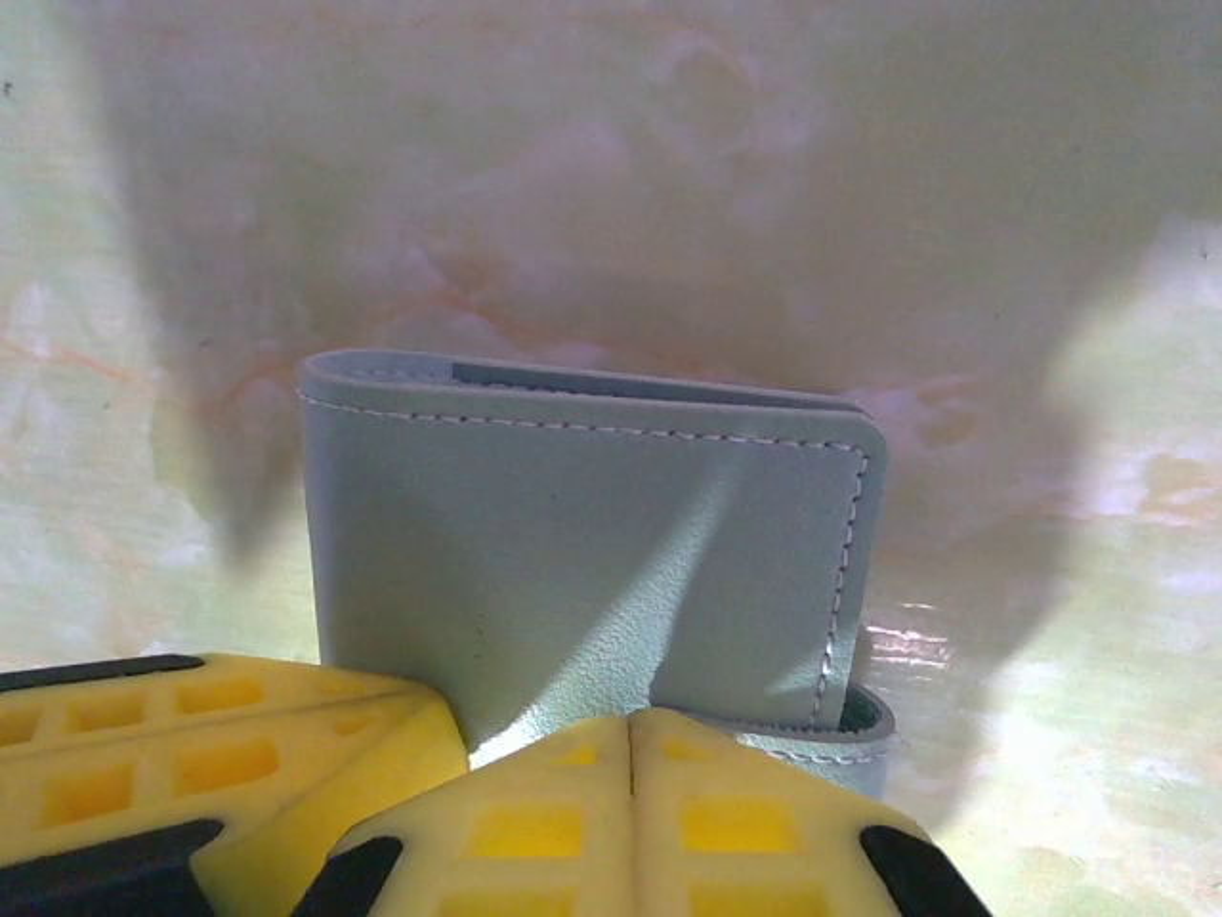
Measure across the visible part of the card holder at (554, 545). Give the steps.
Actual size ≈ 7.3 cm
Edges: (311, 546), (861, 589)
Apparent size = sqrt((861 - 311)^2 + (589 - 546)^2) = 552 px
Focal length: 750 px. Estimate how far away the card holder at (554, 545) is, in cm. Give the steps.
Distance = focal length * actual size / apparent size = 750 * 7.3 / 552 = 9.9 cm
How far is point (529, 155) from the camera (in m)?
0.096
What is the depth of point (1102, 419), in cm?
9.4
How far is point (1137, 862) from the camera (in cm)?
11.1
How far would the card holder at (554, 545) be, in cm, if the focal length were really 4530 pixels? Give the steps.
Distance = focal length * actual size / apparent size = 4530 * 7.3 / 552 = 59.9 cm
